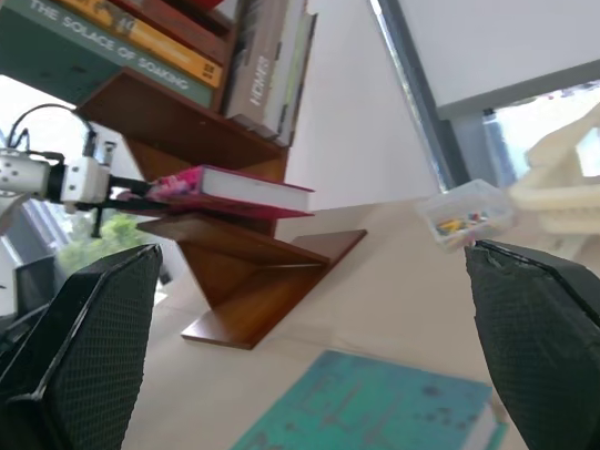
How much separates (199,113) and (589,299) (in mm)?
506

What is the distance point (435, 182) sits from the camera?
90.1 centimetres

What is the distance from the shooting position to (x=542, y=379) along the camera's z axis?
75 mm

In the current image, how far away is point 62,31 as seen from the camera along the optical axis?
0.413m

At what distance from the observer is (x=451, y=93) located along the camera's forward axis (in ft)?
2.676

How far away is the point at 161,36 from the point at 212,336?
0.387 metres

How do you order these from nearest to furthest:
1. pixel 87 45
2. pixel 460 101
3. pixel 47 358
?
pixel 47 358 → pixel 87 45 → pixel 460 101

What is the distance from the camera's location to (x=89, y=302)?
0.223 ft

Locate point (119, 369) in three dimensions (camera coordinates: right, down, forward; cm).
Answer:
(-3.2, 2.5, 7.5)

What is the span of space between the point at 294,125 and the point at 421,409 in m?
0.408

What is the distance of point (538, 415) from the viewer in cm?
7.6

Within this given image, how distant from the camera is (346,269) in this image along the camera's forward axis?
632mm

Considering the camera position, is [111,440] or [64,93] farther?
[64,93]

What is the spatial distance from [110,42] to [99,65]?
0.030 metres

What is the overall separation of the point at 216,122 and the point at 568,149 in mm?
389

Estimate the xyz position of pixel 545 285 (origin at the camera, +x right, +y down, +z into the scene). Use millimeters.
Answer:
(41, 10, 75)

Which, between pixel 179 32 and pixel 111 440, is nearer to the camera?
pixel 111 440

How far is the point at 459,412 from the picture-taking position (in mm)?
299

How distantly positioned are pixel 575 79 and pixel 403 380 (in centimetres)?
55.3

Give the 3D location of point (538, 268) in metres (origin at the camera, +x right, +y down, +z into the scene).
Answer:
(0.042, 0.008, 0.079)

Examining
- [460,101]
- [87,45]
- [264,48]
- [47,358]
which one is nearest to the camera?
[47,358]

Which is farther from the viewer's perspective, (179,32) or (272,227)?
(272,227)

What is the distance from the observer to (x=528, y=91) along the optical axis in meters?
0.705
